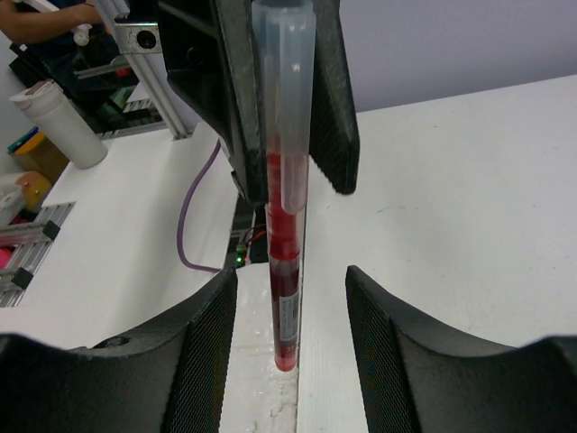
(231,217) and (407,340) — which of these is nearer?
(407,340)

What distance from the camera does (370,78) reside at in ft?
2.299

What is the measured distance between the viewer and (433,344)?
66mm

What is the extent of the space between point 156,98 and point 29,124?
7.714ft

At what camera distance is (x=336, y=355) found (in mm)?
426

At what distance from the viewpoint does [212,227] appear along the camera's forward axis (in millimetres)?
607

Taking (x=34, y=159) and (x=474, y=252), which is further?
(x=34, y=159)

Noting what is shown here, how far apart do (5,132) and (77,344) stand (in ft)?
8.160

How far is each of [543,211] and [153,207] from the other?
2.115 feet

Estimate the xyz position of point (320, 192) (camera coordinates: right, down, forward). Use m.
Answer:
(0.042, -0.050, 0.603)

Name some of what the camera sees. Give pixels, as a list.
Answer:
- red pen [287, 271]

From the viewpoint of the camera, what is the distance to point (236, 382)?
428mm

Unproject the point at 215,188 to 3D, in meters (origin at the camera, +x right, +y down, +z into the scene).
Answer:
(-0.150, -0.062, 0.666)

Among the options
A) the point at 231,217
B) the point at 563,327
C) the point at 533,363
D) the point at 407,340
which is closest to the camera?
the point at 533,363

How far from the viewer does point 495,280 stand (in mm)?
435

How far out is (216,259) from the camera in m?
0.562

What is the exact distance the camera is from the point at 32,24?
49.95 inches

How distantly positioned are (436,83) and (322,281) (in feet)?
1.575
